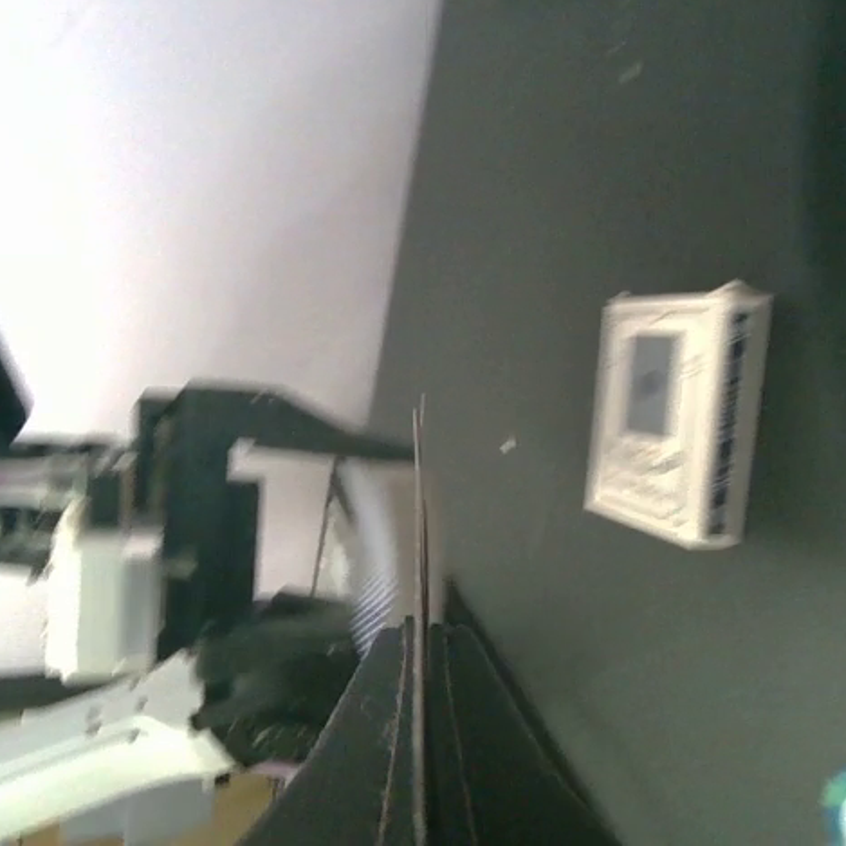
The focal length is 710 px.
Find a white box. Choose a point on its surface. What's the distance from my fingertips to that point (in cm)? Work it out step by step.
Where the fingertips would meet: pixel (426, 661), depth ≈ 9.6 cm
White box: pixel (684, 358), depth ≈ 25.6 cm
Forward = object depth - fingertip depth = 25.6 - 9.6 = 16.0 cm
Right of the fingertips ≈ 9.8 cm
Down from the fingertips ≈ -5.4 cm
Straight-line distance = sqrt(forward^2 + right^2 + down^2) = sqrt(16.0^2 + 9.8^2 + (-5.4)^2) = 19.5 cm
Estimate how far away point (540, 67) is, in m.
0.396
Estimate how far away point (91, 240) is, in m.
0.602
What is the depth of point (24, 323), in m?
0.615
